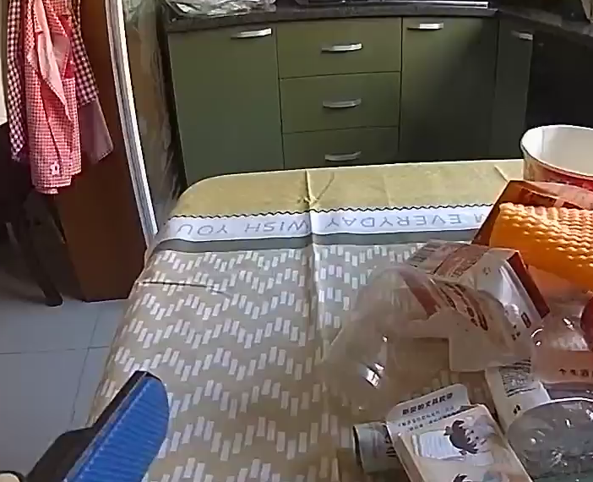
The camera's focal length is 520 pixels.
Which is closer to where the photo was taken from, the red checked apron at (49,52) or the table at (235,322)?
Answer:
The table.
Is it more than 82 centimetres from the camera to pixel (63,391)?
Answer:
Yes.
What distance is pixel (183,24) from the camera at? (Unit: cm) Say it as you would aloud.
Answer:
One hundred seventy-five centimetres.
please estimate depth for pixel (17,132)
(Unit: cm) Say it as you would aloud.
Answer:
One hundred twenty centimetres.
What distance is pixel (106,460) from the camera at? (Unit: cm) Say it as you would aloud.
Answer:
Nine centimetres.
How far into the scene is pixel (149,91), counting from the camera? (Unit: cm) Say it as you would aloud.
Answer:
One hundred sixty-three centimetres.
